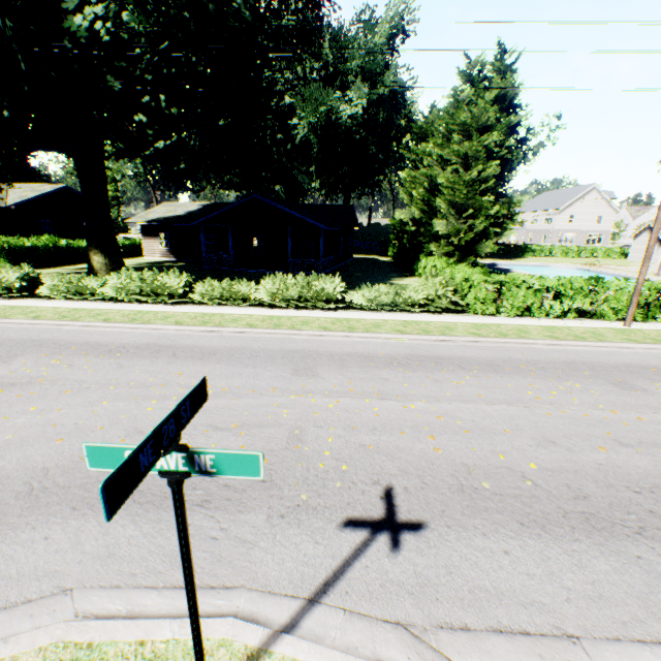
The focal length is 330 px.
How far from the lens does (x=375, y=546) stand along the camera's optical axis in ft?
12.6

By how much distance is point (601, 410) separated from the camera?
701cm

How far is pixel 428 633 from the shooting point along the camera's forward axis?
303 centimetres

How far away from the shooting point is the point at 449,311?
48.8 ft

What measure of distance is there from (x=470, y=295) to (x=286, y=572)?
44.7 ft

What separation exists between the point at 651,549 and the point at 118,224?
3265 inches

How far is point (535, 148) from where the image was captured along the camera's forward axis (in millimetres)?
45531

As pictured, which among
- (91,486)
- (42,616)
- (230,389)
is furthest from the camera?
(230,389)

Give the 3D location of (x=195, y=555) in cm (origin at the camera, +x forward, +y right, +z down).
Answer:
(371, -151, 252)

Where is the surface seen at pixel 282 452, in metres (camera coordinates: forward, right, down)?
(5.43, -0.79, 2.01)

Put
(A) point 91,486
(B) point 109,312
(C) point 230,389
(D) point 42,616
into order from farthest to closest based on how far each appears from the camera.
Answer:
1. (B) point 109,312
2. (C) point 230,389
3. (A) point 91,486
4. (D) point 42,616

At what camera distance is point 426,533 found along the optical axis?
13.2 ft

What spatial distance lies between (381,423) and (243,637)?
12.9 ft

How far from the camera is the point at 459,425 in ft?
20.7

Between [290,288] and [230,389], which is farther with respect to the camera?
[290,288]

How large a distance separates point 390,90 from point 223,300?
32.9 m

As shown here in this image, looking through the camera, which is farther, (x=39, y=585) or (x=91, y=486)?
(x=91, y=486)

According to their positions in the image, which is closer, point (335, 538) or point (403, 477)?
point (335, 538)

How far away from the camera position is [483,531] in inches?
161

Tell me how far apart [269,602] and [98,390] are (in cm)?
612

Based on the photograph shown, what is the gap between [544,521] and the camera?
13.9 feet

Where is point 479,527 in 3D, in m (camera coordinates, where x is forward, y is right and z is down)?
(4.14, 1.87, 2.46)

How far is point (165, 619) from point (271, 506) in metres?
1.58
